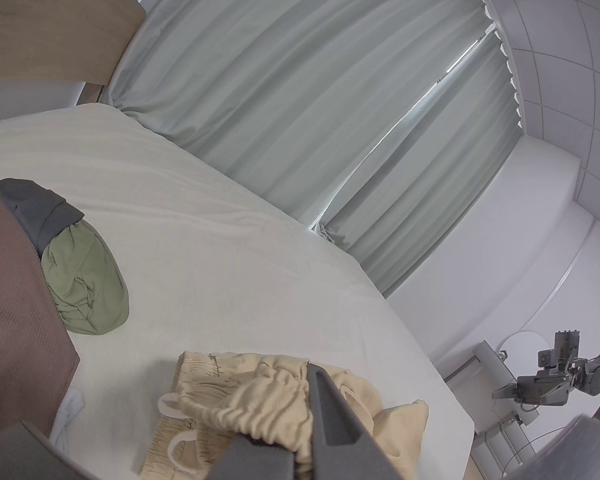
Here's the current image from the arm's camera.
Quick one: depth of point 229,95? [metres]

That's 0.847 m.

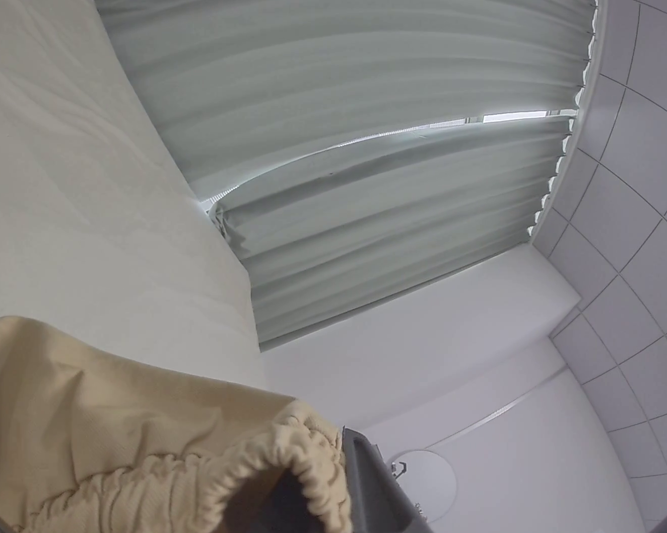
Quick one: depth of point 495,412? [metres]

That's 1.998 m.

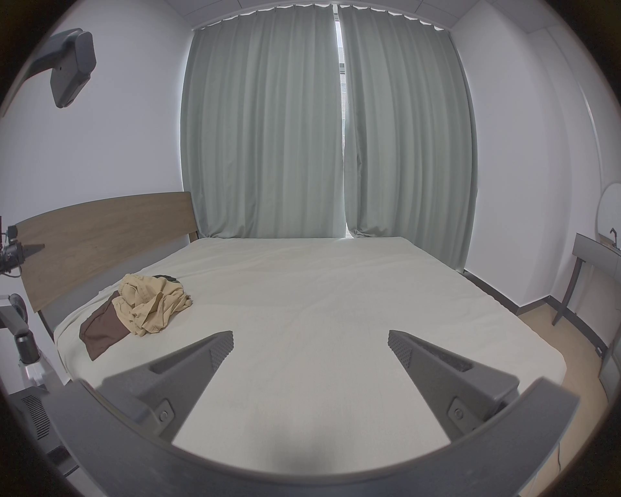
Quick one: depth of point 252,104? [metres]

That's 1.110 m.

